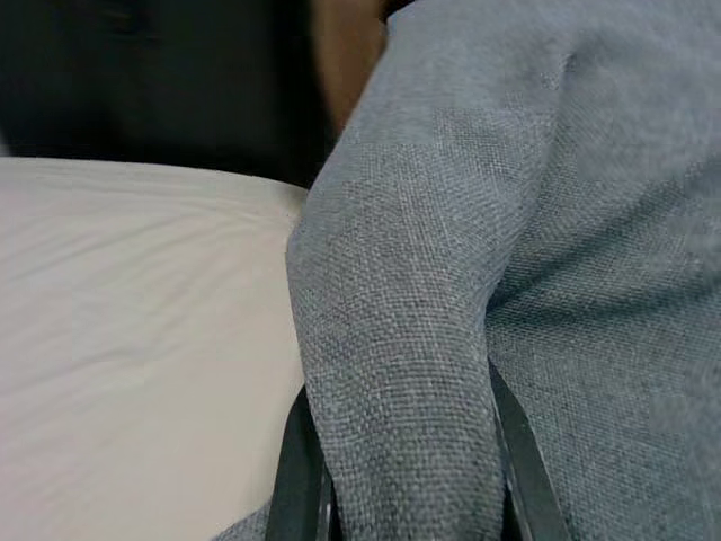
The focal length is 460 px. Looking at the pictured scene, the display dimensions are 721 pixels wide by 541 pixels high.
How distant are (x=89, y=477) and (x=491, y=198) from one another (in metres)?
0.42

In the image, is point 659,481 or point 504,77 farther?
point 504,77

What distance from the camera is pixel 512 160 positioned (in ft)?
0.35

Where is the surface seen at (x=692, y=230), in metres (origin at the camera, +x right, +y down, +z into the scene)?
(0.076, -0.009, 0.105)

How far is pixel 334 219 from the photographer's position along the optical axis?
94 millimetres

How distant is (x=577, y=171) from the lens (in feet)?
0.38

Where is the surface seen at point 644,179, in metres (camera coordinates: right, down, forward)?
(0.071, -0.023, 0.116)

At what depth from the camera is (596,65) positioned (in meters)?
0.15

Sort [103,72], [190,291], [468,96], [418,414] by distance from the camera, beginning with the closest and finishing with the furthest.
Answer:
[418,414] < [468,96] < [190,291] < [103,72]

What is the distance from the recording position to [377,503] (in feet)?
0.21

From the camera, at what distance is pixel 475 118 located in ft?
0.38

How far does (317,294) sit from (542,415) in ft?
0.17

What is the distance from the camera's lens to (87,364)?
1.500 ft

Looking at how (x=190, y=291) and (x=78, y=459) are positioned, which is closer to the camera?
(x=78, y=459)

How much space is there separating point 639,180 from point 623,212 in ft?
0.04

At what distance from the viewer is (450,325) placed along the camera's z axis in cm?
6.8

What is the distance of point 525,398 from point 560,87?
9.7 centimetres

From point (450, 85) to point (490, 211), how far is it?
0.05 meters

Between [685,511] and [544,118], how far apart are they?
0.09 meters

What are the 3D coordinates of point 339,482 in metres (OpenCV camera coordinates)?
(-0.004, 0.031, 0.066)

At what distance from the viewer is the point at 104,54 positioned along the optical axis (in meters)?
0.83

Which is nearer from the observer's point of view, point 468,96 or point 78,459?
point 468,96

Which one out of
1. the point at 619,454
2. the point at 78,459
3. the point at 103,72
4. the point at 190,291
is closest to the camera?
the point at 619,454
